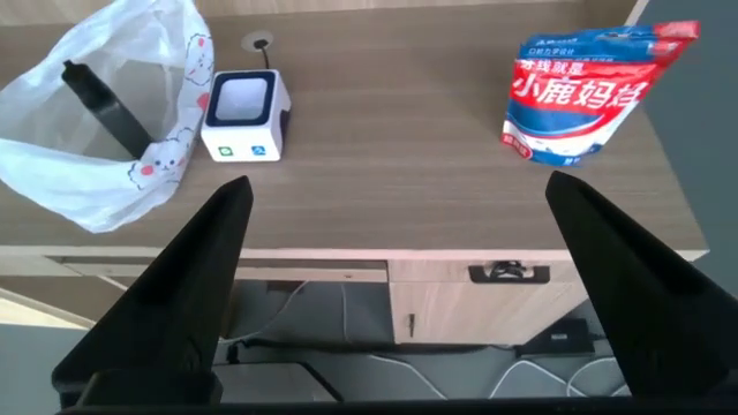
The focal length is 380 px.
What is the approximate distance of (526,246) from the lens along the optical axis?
43.9 cm

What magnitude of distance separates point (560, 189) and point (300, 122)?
1.584 feet

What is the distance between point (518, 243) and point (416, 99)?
26.1 cm

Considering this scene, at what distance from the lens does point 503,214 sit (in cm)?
46.0

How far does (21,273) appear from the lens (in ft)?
2.024

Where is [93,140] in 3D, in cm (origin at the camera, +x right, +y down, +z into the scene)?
(-39.6, -9.6, 54.1)

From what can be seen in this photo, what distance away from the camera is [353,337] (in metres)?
1.073

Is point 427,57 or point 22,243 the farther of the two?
point 427,57

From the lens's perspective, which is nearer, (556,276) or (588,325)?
(556,276)

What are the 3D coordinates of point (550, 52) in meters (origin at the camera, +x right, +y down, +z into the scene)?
(0.184, -0.157, 0.383)

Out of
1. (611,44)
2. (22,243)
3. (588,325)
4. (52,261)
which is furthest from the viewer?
(588,325)

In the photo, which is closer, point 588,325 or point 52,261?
point 52,261

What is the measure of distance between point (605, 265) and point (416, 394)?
1070mm

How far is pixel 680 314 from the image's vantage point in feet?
0.235

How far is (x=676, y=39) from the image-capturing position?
34.6 cm

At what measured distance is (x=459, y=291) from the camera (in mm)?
614

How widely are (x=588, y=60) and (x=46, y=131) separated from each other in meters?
0.673

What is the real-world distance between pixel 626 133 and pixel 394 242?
0.361m

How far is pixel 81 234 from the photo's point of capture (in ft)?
1.547

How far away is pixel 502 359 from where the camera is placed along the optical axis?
41.76 inches

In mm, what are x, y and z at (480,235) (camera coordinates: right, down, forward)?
(132, 34, 448)

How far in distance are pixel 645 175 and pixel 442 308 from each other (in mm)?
385

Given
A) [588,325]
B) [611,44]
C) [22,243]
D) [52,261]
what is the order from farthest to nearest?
[588,325], [52,261], [22,243], [611,44]
